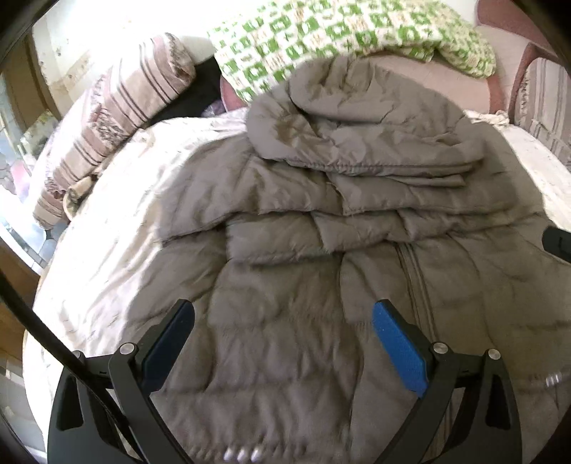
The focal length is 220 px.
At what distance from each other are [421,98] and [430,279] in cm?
20.9

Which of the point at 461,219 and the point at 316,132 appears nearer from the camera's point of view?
the point at 461,219

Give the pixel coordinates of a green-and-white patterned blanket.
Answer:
[339,39]

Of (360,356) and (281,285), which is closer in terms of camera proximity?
(360,356)

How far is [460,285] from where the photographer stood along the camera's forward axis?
0.124 m

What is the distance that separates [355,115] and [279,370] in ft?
0.703

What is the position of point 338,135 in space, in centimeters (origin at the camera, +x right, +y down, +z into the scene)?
(4.7, -8.9, 17.1)

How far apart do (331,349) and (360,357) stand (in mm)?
20

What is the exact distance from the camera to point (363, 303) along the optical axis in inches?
5.45

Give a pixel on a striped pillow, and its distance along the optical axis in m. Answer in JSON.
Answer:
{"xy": [118, 118], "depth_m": 0.379}

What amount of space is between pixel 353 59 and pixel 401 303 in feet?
0.996

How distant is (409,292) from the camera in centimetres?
13.8

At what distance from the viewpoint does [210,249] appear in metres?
0.188

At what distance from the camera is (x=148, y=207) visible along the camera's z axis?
30.7 cm

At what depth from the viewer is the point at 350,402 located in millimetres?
96

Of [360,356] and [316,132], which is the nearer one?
[360,356]

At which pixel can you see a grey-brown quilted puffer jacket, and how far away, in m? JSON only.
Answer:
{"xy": [286, 257], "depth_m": 0.160}

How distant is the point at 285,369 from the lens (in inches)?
4.65

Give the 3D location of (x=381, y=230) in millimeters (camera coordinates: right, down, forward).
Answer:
(74, -6, 156)

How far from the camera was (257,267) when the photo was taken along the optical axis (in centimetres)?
16.5

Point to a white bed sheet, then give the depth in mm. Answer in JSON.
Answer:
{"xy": [118, 228], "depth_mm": 304}
